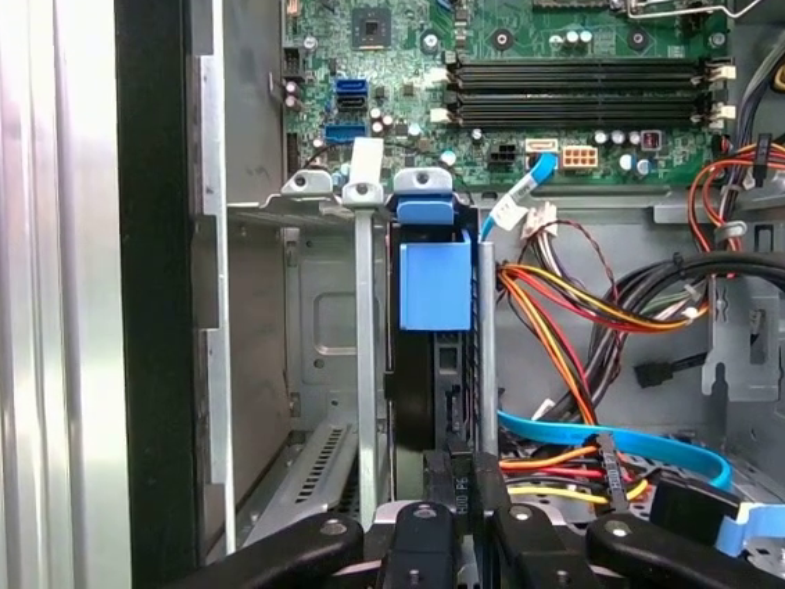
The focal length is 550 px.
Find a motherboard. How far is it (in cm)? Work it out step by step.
Pixel: (480, 47)
Edge pixels: (285, 56), (726, 56)
Size in pixels = 726 - 285 = 441 px
Physical size ≈ 24.2 cm
Depth = focal length · physical size / size in pixels = 550 · 24.2 / 441 = 30.2 cm
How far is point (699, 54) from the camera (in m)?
0.301
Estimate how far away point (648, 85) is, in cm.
29.5
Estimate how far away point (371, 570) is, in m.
0.098
